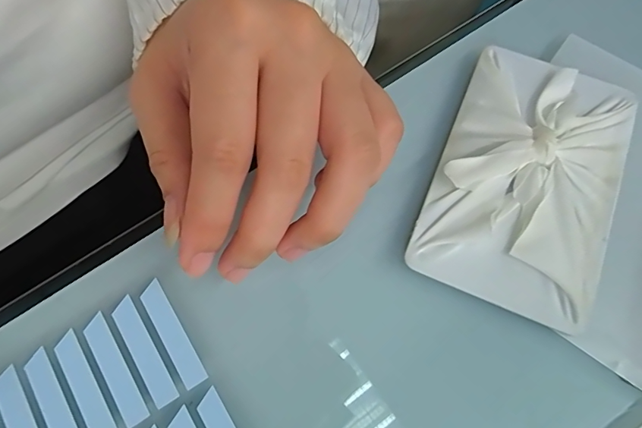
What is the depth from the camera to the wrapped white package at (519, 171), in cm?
17.7
